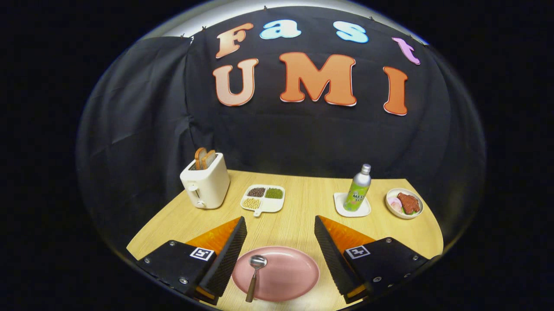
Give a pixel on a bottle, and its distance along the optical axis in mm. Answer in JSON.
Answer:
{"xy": [359, 188], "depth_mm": 381}

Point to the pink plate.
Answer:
(285, 277)

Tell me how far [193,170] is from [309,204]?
1.425 feet

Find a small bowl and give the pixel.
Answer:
(404, 203)

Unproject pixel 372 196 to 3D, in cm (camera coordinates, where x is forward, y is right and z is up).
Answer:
(49.3, 38.8, -17.2)

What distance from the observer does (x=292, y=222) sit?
0.411 m

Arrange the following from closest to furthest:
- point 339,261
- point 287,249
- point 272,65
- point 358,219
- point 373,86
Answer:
point 339,261 < point 287,249 < point 358,219 < point 373,86 < point 272,65

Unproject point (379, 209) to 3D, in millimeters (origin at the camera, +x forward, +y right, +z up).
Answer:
(411, 377, -211)

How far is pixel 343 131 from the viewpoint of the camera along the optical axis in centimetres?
60.4

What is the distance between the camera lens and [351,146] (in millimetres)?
629

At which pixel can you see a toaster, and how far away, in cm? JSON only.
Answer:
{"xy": [205, 183], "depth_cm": 39.9}

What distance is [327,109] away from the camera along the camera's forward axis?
0.570 metres

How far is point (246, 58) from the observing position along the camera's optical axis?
1.682 ft

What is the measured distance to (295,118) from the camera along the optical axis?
0.629 metres

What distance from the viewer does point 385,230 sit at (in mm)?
309

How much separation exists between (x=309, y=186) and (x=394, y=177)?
555 millimetres

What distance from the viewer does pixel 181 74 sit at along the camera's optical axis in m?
0.566

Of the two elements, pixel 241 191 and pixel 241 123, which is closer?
pixel 241 191

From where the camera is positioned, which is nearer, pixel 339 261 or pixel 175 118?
pixel 339 261

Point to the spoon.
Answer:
(255,272)

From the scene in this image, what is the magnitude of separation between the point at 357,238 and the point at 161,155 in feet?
3.156

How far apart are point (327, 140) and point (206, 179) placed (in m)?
0.547

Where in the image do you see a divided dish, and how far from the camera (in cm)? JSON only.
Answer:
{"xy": [264, 198], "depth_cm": 52.2}
